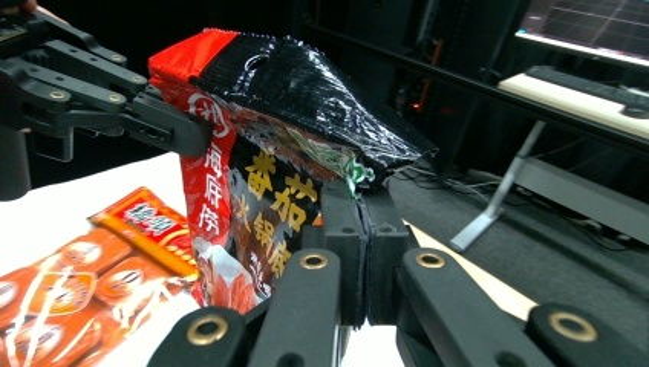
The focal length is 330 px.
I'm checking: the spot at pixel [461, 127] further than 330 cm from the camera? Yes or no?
No.
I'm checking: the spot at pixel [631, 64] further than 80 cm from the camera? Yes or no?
Yes.
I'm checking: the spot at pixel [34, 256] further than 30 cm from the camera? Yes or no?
Yes.
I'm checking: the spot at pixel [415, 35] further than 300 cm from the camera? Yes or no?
No.
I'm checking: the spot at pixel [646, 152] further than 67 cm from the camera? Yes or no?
Yes.
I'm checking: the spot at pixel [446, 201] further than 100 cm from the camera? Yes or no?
Yes.
